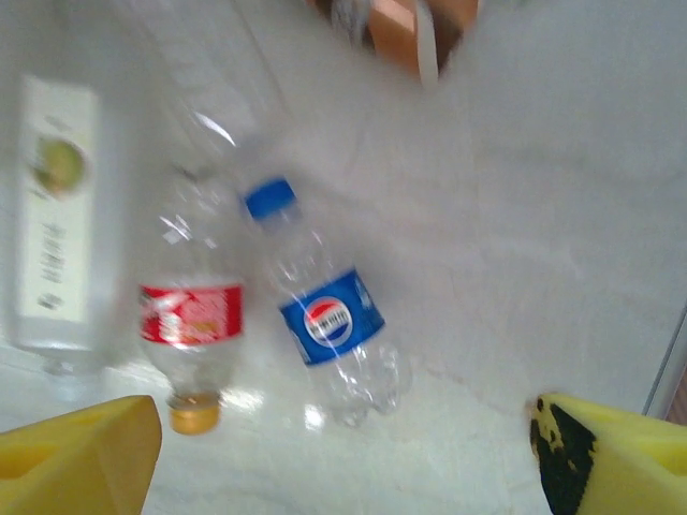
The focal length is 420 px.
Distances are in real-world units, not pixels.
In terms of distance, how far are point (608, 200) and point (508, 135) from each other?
95 millimetres

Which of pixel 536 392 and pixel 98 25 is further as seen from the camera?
pixel 536 392

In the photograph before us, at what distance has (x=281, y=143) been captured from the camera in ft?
0.934

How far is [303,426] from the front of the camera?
306 millimetres

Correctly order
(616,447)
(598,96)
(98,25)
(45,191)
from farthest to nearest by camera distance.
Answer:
(598,96) > (98,25) > (45,191) > (616,447)

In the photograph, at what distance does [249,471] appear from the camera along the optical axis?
30.5cm

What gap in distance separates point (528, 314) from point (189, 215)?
25.8cm

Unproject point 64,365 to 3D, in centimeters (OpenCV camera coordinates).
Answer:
(-16.1, 6.2, 24.5)

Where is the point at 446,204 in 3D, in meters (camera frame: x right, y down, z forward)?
(0.077, -0.039, 0.303)

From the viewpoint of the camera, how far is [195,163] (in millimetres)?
279

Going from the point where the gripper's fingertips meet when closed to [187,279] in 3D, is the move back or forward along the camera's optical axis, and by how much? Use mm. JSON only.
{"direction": "forward", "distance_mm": 142}

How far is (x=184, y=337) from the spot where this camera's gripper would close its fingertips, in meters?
0.163

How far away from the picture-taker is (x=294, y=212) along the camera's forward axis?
0.279 meters

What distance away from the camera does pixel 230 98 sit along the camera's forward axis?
0.278m

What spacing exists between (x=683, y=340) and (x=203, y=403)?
0.375 meters

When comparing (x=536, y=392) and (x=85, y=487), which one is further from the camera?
(x=536, y=392)

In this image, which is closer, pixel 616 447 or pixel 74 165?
pixel 616 447

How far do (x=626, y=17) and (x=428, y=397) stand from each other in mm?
317

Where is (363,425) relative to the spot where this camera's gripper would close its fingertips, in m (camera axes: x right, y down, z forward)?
(0.017, 0.089, 0.220)

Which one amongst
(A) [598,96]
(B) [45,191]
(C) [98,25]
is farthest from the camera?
(A) [598,96]

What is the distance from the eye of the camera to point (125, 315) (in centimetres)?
27.8

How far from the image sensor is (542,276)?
319mm

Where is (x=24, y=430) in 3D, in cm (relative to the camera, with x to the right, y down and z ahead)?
(-5.6, 3.0, 7.4)

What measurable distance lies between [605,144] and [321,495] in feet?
1.115

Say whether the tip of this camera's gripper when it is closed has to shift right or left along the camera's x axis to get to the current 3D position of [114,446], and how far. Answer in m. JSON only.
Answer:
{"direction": "left", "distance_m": 0.042}

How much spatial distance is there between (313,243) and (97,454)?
22.9 cm

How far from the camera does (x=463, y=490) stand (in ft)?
1.079
